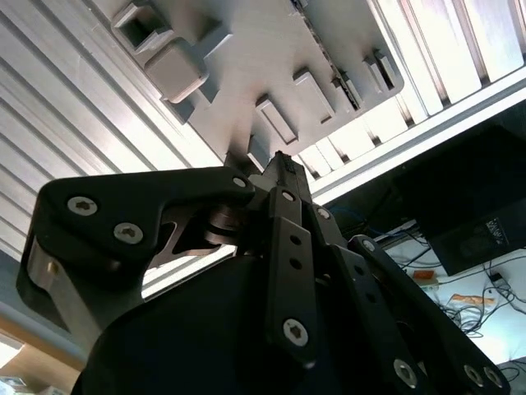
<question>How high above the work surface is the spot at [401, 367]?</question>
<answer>It's 306 millimeters up.</answer>
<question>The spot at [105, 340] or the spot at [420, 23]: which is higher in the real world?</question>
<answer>It's the spot at [105, 340].</answer>
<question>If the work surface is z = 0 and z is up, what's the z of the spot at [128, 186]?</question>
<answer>Its height is 268 millimeters.</answer>
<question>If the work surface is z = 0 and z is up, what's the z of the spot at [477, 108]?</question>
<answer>It's 0 millimeters up.</answer>
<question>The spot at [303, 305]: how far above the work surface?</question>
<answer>Its height is 295 millimeters.</answer>
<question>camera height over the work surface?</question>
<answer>The camera is at 342 millimeters.</answer>
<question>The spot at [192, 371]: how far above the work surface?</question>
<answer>Its height is 313 millimeters.</answer>
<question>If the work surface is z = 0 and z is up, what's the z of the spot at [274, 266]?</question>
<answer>Its height is 285 millimeters.</answer>
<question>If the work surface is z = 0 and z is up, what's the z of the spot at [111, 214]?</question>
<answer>Its height is 281 millimeters.</answer>
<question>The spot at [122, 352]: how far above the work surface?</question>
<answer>It's 313 millimeters up.</answer>
